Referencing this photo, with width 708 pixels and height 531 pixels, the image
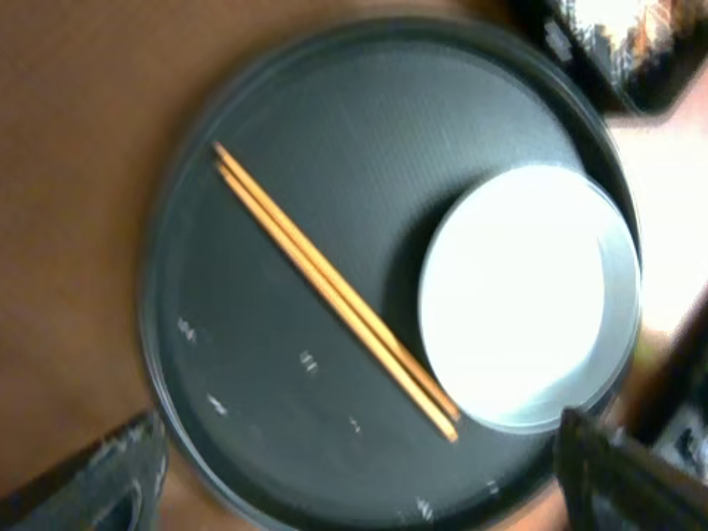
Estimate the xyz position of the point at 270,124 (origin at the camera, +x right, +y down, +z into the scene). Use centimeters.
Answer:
(-5.4, -9.1, 31.1)

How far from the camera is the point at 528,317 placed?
1.204ft

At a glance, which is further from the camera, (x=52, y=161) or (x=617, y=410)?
(x=617, y=410)

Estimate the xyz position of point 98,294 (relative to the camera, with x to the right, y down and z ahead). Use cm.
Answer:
(-15.4, 1.7, 29.1)

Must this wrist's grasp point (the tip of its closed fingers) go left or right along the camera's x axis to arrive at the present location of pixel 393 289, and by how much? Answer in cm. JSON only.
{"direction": "right", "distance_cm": 2.7}

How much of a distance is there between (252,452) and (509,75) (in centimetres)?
32.4

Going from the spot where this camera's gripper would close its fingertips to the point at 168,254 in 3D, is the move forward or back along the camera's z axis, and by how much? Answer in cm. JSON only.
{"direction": "forward", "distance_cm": 20.1}

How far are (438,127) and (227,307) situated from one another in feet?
0.64

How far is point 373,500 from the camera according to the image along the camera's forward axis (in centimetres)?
33.6

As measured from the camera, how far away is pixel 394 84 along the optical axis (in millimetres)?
334

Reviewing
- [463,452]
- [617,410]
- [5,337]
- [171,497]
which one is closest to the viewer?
[5,337]

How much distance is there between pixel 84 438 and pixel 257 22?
282 millimetres

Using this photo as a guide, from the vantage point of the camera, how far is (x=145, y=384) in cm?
29.8

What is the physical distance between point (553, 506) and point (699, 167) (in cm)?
32.2

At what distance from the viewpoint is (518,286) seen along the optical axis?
36.4 cm

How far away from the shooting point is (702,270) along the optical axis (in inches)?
16.46

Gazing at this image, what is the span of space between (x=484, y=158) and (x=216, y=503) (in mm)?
303

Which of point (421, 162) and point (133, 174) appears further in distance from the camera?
point (421, 162)

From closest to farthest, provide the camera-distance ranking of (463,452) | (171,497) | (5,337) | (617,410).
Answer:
(5,337) → (171,497) → (463,452) → (617,410)

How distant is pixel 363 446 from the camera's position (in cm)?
33.4

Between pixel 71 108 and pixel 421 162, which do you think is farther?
pixel 421 162

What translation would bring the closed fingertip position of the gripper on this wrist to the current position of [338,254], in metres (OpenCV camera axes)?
(-0.011, -0.042, 0.232)

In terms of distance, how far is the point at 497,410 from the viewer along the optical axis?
1.174 feet

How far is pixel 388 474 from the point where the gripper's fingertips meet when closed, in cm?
27.0

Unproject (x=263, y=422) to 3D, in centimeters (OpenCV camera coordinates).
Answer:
(-5.9, 10.3, 31.4)

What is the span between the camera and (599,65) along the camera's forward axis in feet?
1.11

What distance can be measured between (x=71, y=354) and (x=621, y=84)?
443 mm
